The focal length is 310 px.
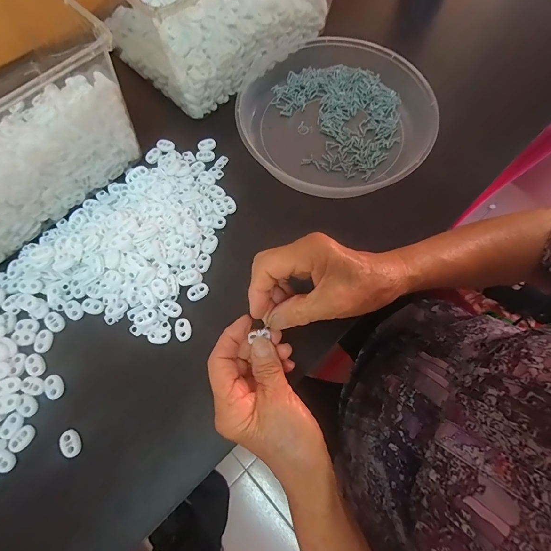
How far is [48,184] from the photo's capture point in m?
0.318

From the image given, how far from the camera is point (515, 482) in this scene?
8.27 inches

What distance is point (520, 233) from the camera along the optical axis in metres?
0.285

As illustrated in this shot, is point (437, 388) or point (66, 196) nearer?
point (437, 388)

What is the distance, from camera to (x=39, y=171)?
0.298 metres

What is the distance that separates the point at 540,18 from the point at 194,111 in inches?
23.15

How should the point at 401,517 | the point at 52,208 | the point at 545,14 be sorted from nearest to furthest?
1. the point at 401,517
2. the point at 52,208
3. the point at 545,14

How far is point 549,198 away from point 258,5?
6.090 feet

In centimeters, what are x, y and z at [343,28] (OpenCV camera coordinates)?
(14.0, -51.0, 64.6)

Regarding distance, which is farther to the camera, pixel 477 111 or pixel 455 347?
pixel 477 111

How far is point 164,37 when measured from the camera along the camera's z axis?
391 mm

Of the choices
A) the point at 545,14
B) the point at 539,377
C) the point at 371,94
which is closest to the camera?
the point at 539,377

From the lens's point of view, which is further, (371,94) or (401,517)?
(371,94)

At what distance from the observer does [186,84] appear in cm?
36.4

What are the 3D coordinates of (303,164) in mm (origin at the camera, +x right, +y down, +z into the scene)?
(34, -138, 388)

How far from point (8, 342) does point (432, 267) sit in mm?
398

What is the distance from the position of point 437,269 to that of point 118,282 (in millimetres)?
299

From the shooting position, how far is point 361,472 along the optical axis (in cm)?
35.2

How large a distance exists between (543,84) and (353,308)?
2.187ft

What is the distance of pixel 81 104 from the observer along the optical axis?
290 mm

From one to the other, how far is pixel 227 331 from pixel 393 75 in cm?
39.9

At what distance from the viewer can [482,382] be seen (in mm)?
264

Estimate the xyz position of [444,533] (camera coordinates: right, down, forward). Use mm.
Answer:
(122, 185, 227)
